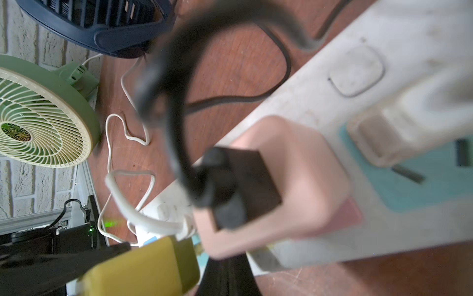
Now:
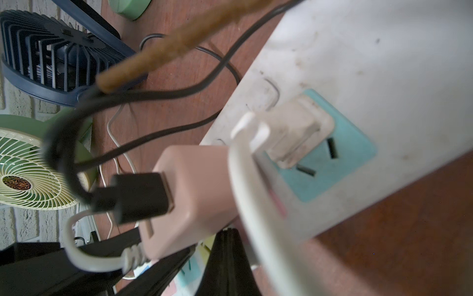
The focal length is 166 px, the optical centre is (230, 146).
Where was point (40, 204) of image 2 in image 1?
[38, 159]
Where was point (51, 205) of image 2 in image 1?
[49, 162]
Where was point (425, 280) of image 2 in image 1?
out of view
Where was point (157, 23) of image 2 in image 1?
out of view
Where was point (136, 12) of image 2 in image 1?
out of view
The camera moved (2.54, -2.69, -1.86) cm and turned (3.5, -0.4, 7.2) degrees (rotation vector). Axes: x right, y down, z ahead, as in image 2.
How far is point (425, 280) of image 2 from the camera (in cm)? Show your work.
Same point in image 1: out of view, so can't triangulate
Depth ≈ 7.0 cm
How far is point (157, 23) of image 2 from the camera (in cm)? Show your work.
Same point in image 1: out of view, so can't triangulate
Depth ≈ 20.5 cm
